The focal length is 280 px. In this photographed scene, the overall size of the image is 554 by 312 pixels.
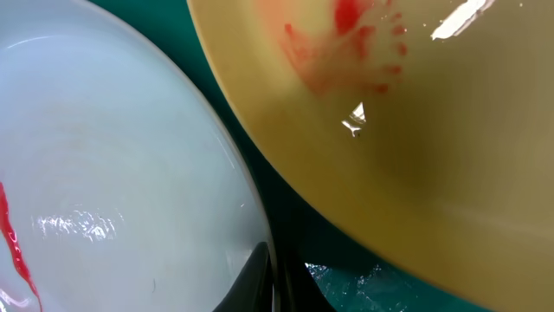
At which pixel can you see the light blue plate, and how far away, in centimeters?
(113, 174), 11.3 centimeters

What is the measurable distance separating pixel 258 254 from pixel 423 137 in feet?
0.196

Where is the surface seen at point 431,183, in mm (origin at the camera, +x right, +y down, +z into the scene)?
(48, 9, 85)

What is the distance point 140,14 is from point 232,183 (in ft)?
0.222

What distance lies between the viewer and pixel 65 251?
129 mm

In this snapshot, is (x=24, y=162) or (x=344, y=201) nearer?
(x=344, y=201)

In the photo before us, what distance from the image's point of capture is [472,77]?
7.8 cm

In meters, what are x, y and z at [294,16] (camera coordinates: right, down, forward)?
(0.006, -0.042, 0.084)

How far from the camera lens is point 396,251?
0.290 feet

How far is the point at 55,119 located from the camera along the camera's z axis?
11.5 cm

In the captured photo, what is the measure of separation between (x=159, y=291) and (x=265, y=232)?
0.191 feet

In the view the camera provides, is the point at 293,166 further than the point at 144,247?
No

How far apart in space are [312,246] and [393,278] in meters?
0.029

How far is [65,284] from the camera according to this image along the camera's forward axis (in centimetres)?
13.4

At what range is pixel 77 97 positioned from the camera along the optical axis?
11.0 cm

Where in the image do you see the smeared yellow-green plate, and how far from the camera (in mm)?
(415, 130), 83 mm

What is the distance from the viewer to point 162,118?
0.334ft

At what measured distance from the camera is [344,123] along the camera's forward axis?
0.287 ft
